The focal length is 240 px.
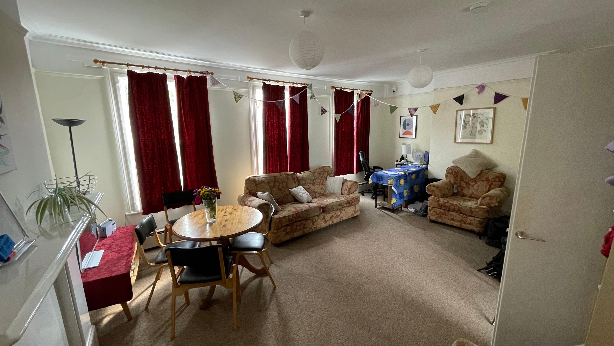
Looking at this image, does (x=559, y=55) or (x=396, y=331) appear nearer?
(x=559, y=55)

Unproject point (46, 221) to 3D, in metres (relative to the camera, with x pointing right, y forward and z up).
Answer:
(-1.31, 1.22, -0.25)

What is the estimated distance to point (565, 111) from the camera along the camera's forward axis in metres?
1.27

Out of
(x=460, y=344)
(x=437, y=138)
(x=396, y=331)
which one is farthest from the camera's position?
(x=437, y=138)

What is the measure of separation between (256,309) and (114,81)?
3001mm

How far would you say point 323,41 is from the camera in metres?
2.62

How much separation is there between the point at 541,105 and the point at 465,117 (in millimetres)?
3345

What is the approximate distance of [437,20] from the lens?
85.5 inches

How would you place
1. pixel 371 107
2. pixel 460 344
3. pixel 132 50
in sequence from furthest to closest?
pixel 371 107 → pixel 132 50 → pixel 460 344

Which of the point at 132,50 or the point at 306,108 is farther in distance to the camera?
the point at 306,108

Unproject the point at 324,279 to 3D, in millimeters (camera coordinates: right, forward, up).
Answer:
(187, 2570, -1124)

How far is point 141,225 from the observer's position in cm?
213

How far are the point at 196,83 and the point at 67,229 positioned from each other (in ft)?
8.64

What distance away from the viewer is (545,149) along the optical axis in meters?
1.33

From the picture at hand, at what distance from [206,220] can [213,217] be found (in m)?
0.10

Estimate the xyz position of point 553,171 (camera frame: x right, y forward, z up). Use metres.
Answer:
(1.34, 1.32, 0.01)

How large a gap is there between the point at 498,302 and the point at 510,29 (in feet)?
8.30

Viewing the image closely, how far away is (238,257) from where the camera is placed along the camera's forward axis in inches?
95.5

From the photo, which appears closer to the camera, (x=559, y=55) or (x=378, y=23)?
(x=559, y=55)

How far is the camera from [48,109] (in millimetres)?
2553

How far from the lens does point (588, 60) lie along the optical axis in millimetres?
1203

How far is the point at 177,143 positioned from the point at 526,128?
3.58 m

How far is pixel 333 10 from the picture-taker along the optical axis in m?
1.95
